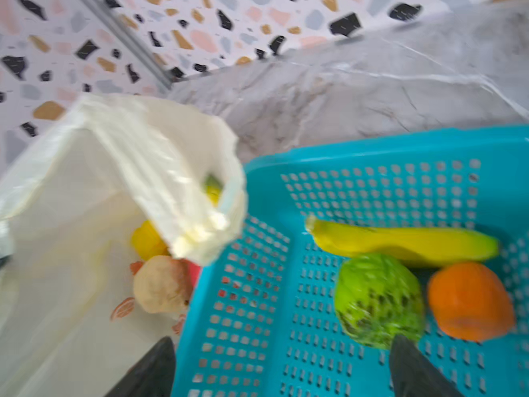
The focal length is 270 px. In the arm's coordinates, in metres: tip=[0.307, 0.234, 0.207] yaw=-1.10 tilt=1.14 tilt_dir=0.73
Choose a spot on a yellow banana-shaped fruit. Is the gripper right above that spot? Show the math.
Yellow banana-shaped fruit: pixel (420, 246)
Where the gripper would land: (383, 374)
Offset right in the picture ≈ 0.056 m
Offset up in the picture ≈ 0.085 m
Picture right, in the arm's axes = (cos(yaw), sin(yaw)) = (cos(-1.10), sin(-1.10)) = (0.454, -0.891)
Picture up, in the arm's axes = (-sin(yaw), cos(yaw)) = (0.891, 0.454)
Move = offset right × picture right + offset up × picture up = 0.056 × (0.454, -0.891) + 0.085 × (0.891, 0.454) = (0.101, -0.011) m
Target = tip + move = (0.307, 0.234) + (0.101, -0.011) = (0.408, 0.223) m
Length of the move = √(0.101² + (-0.011)²) = 0.102 m
Lined up (within 0.02 m)? 0.102 ≥ 0.02, so no
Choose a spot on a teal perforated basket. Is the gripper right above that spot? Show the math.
Teal perforated basket: pixel (273, 374)
Where the gripper would land: (383, 374)
Offset right in the picture ≈ -0.109 m
Offset up in the picture ≈ 0.004 m
Picture right, in the arm's axes = (cos(yaw), sin(yaw)) = (cos(-1.10), sin(-1.10)) = (0.454, -0.891)
Picture up, in the arm's axes = (-sin(yaw), cos(yaw)) = (0.891, 0.454)
Move = offset right × picture right + offset up × picture up = -0.109 × (0.454, -0.891) + 0.004 × (0.891, 0.454) = (-0.046, 0.099) m
Target = tip + move = (0.307, 0.234) + (-0.046, 0.099) = (0.261, 0.333) m
Length of the move = √((-0.046)² + 0.099²) = 0.109 m
Lined up (within 0.02 m)? 0.109 ≥ 0.02, so no
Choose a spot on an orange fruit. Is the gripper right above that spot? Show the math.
Orange fruit: pixel (470, 304)
Where the gripper would land: (383, 374)
Offset right in the picture ≈ 0.075 m
Offset up in the picture ≈ 0.035 m
Picture right, in the arm's axes = (cos(yaw), sin(yaw)) = (cos(-1.10), sin(-1.10)) = (0.454, -0.891)
Picture up, in the arm's axes = (-sin(yaw), cos(yaw)) = (0.891, 0.454)
Move = offset right × picture right + offset up × picture up = 0.075 × (0.454, -0.891) + 0.035 × (0.891, 0.454) = (0.065, -0.051) m
Target = tip + move = (0.307, 0.234) + (0.065, -0.051) = (0.372, 0.183) m
Length of the move = √(0.065² + (-0.051)²) = 0.083 m
Lined up (within 0.02 m)? 0.083 ≥ 0.02, so no
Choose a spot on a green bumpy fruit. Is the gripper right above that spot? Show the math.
Green bumpy fruit: pixel (377, 301)
Where the gripper would land: (383, 374)
Offset right in the picture ≈ 0.016 m (as if seen from straight overhead; perspective puts the point's pixel left of the landing spot)
Offset up in the picture ≈ 0.041 m
Picture right, in the arm's axes = (cos(yaw), sin(yaw)) = (cos(-1.10), sin(-1.10)) = (0.454, -0.891)
Picture up, in the arm's axes = (-sin(yaw), cos(yaw)) = (0.891, 0.454)
Move = offset right × picture right + offset up × picture up = 0.016 × (0.454, -0.891) + 0.041 × (0.891, 0.454) = (0.044, 0.004) m
Target = tip + move = (0.307, 0.234) + (0.044, 0.004) = (0.351, 0.238) m
Length of the move = √(0.044² + 0.004²) = 0.044 m
Lined up (within 0.02 m)? 0.044 ≥ 0.02, so no
